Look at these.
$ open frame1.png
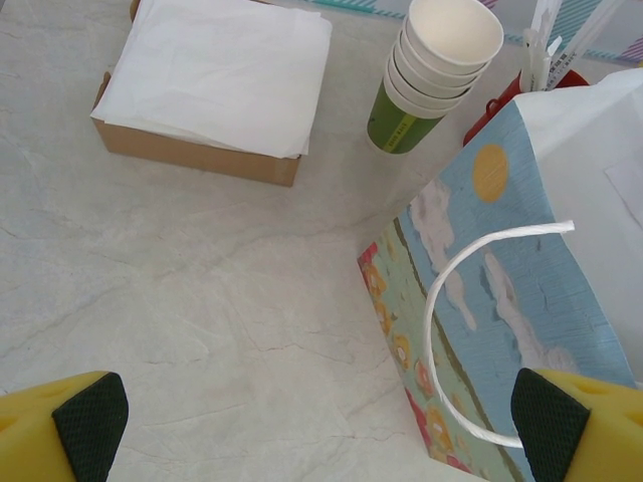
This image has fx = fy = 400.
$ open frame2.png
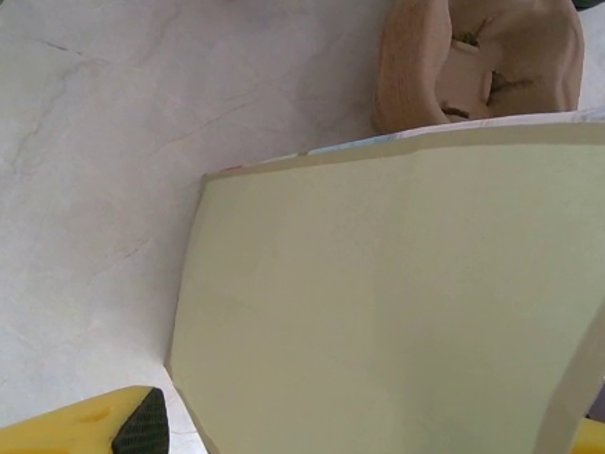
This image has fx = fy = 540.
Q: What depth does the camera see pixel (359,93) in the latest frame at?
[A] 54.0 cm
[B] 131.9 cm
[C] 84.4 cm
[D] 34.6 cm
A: [D] 34.6 cm
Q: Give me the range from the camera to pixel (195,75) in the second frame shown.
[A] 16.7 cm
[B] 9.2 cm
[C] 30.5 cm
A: [C] 30.5 cm
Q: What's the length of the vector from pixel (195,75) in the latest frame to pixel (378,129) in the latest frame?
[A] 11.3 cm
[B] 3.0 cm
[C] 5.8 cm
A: [A] 11.3 cm
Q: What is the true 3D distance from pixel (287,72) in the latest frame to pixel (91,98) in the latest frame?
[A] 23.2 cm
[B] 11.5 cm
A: [B] 11.5 cm
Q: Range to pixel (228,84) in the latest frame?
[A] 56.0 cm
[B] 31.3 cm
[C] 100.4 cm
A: [B] 31.3 cm
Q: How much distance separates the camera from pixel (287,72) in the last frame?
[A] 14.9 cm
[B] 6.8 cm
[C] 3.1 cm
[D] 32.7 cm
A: [D] 32.7 cm
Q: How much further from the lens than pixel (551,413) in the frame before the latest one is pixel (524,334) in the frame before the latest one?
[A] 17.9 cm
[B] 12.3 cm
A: [B] 12.3 cm
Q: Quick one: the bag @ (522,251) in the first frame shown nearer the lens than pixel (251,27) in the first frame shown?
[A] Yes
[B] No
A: [A] Yes
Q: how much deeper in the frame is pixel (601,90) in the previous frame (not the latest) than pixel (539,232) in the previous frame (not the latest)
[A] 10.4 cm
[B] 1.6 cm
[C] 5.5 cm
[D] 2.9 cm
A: [C] 5.5 cm
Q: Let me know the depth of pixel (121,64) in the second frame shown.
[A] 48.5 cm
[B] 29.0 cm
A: [B] 29.0 cm
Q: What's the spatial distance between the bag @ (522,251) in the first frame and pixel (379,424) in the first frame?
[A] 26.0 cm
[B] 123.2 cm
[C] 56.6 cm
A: [A] 26.0 cm
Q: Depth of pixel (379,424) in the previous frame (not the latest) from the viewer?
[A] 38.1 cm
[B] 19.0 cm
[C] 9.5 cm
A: [A] 38.1 cm
